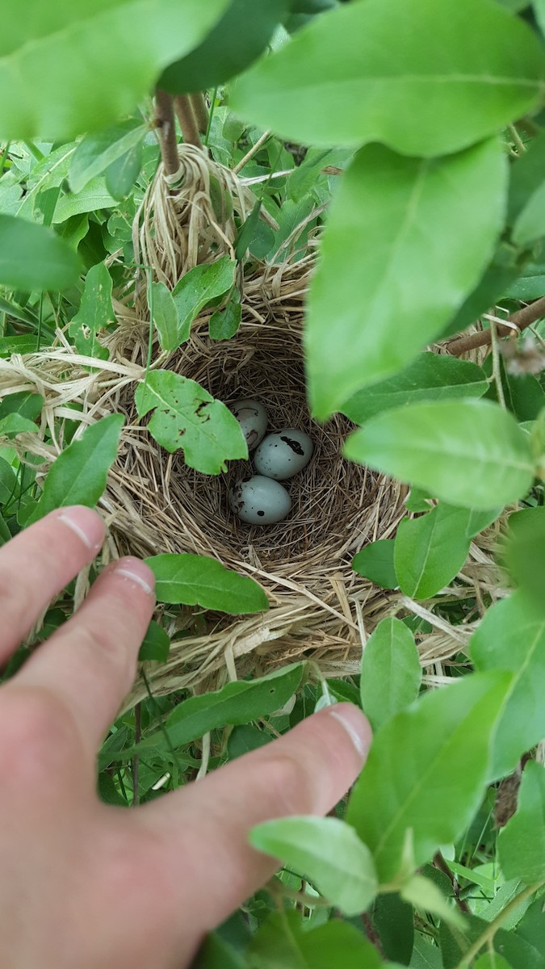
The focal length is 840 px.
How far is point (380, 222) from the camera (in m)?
0.132
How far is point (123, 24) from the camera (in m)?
0.125
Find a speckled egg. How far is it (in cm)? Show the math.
Location: (260, 500)
Opposite edges: (229, 494), (291, 505)
Size in the image = √((291 - 229)² + (505 - 494)²) = 63 px
Real size ≈ 3.0 cm
Depth = focal length · real size / size in the image = 840 · 3.0 / 63 = 40.0 cm
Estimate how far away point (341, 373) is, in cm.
12.9
